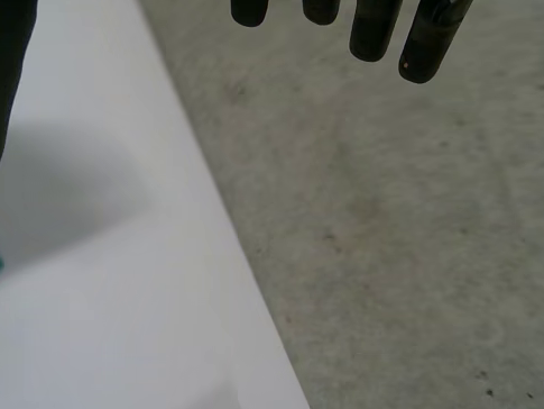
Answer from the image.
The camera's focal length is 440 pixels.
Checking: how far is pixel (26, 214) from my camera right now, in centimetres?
23.5 centimetres.

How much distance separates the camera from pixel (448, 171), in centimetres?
49.9 centimetres.

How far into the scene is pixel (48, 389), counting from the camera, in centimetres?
21.2 centimetres.

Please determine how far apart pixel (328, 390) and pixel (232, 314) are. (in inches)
8.0 inches.

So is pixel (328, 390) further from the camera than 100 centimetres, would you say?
No.

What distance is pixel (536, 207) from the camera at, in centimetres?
49.0 centimetres.

